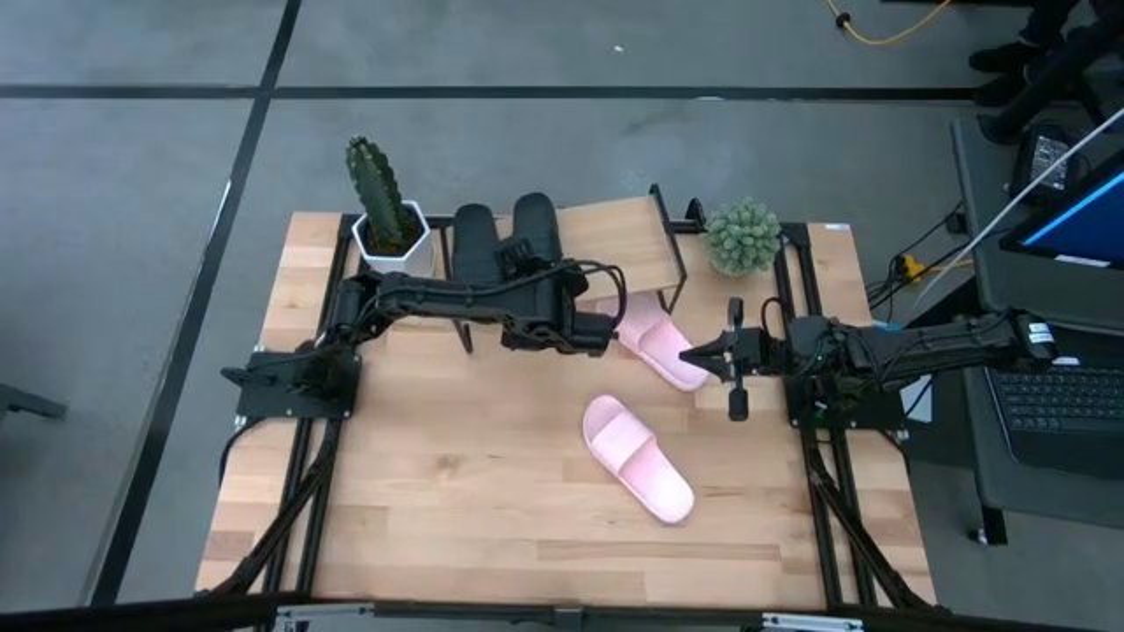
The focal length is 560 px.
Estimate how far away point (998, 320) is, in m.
0.768
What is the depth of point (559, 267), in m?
0.804
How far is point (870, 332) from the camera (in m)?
0.810
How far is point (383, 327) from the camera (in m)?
0.711
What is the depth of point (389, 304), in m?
0.677
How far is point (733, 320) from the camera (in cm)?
88.3
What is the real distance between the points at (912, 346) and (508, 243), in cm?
59.2
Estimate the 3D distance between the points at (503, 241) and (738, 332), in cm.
36.3
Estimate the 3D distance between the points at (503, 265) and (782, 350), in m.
0.430
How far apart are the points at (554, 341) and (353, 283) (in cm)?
27.3
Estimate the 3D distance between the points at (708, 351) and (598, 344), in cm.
20.4
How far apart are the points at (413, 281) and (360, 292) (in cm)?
8.7
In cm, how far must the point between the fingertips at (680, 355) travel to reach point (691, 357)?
1.9
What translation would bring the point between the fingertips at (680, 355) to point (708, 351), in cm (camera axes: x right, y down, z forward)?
4.2, -0.6, -1.1
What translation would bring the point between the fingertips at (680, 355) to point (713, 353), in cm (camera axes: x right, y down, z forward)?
5.3, -0.3, 0.0
